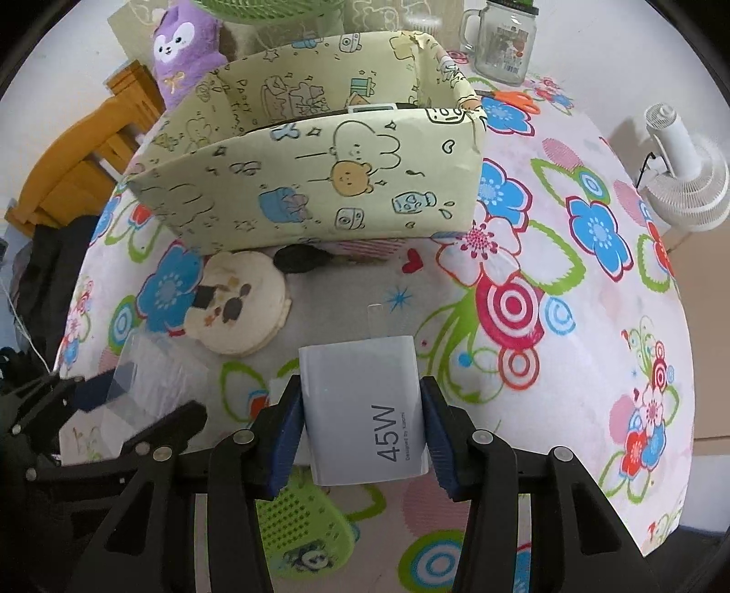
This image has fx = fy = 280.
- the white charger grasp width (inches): 1.7
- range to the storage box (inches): 5.1
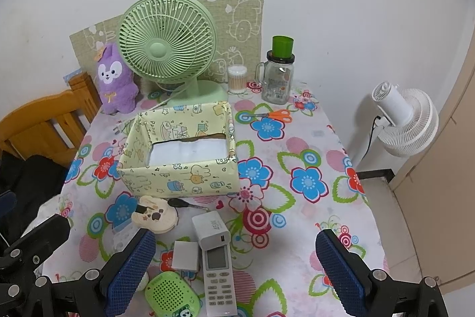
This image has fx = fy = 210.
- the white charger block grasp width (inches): 1.8
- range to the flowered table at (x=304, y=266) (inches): 11.6
